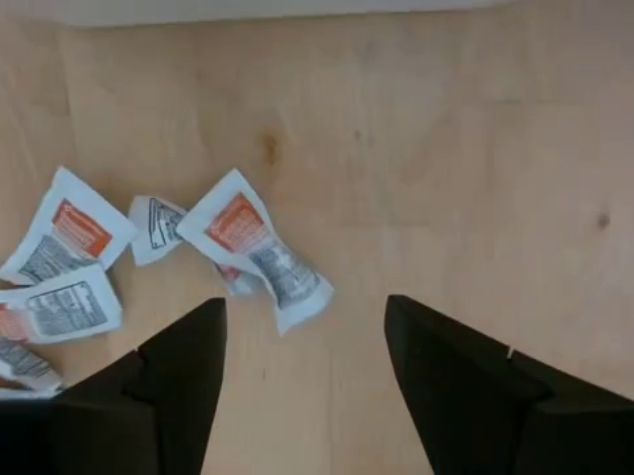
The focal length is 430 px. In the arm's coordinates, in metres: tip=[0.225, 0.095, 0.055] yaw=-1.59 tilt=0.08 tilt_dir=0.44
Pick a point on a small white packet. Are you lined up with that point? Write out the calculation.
Small white packet: pixel (227, 226)
Going straight down, the gripper lands at: (297, 242)
Error right in the image ≈ -0.026 m
Error up in the image ≈ 0.008 m
Image right, in the arm's axes = (cos(yaw), sin(yaw)) = (cos(-1.59), sin(-1.59)) = (-0.019, -1.000)
Image up, in the arm's axes = (-sin(yaw), cos(yaw)) = (1.000, -0.019)
Move = error right · image right + error up · image up = -0.026 · (-0.019, -1.000) + 0.008 · (1.000, -0.019) = (0.008, 0.026) m
Goal = tip + move = (0.225, 0.095) + (0.008, 0.026) = (0.233, 0.121) m
Length of the move = √(0.008² + 0.026²) = 0.027 m
Lined up (within 0.02 m)? 0.027 ≥ 0.02, so no
